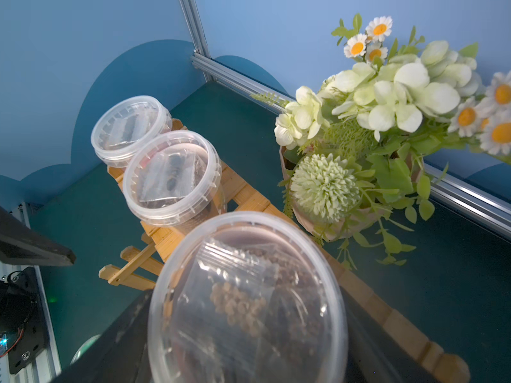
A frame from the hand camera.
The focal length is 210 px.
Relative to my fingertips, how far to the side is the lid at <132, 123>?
94 millimeters left
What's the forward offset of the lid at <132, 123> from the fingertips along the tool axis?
roughly 129 millimeters
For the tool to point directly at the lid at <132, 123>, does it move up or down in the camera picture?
up
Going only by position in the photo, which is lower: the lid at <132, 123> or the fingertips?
the fingertips
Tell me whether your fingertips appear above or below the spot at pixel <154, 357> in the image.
above
